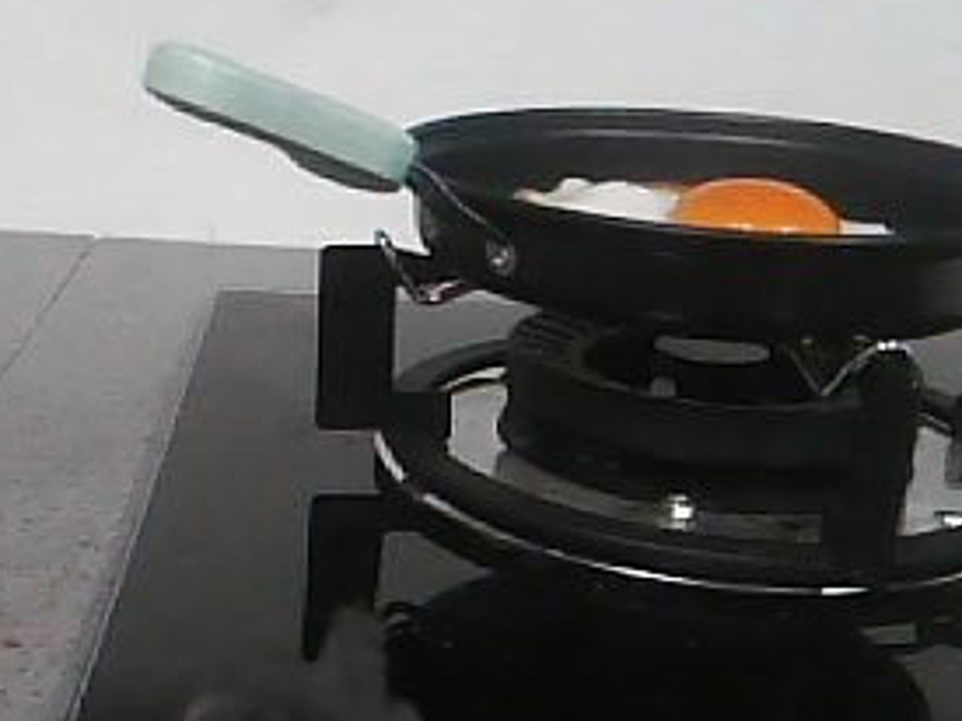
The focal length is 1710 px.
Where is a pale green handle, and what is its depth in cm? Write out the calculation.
Location: (274, 110)
Edges: (144, 65), (407, 170)
Size in the image = √((407 - 144)² + (170 - 65)²) = 283 px
Actual size ≈ 6.2 cm
Depth = focal length · actual size / size in the image = 1710 · 6.2 / 283 = 37.5 cm
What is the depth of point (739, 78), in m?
0.706
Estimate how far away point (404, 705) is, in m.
0.332
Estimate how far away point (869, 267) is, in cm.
36.5
